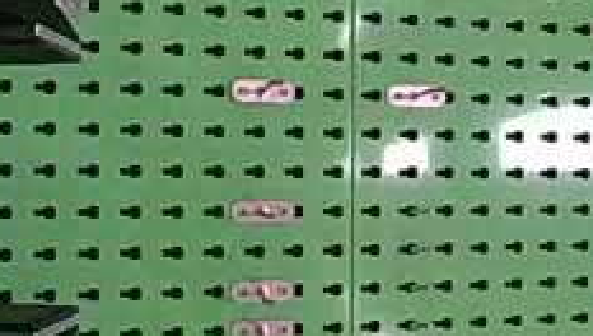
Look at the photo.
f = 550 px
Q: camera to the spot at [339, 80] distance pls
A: About 31.0 in.
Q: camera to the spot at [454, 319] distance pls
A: About 31.5 in.
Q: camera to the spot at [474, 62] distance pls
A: About 32.3 in.
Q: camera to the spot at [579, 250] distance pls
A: About 32.5 in.
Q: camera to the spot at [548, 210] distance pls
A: About 32.6 in.
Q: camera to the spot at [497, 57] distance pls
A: About 32.0 in.
